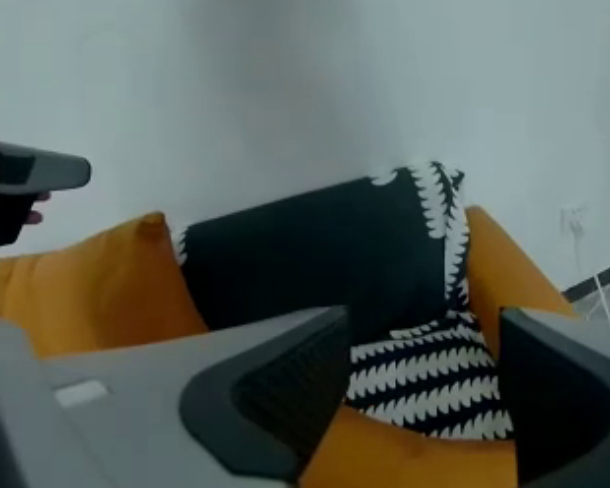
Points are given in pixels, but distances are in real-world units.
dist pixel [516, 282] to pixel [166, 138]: 23.1 inches.
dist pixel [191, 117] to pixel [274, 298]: 12.7 inches.
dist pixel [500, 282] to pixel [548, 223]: 13.3 inches.
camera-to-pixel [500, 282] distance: 14.3 inches.
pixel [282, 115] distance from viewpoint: 18.0 inches.
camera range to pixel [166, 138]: 19.7 inches.
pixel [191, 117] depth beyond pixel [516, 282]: 5.2 inches.
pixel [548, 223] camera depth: 21.0 inches.
